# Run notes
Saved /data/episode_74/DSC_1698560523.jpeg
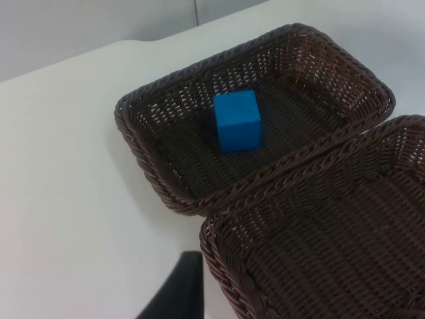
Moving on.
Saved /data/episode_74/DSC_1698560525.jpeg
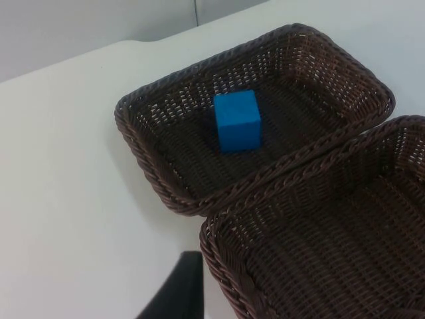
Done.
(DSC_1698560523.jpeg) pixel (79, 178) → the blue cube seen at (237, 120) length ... 21.3 centimetres
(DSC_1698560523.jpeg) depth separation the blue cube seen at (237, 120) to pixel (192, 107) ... 7.3 centimetres
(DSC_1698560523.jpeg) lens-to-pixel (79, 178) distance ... 51.2 centimetres
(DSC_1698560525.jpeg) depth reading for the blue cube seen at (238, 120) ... 46.1 centimetres
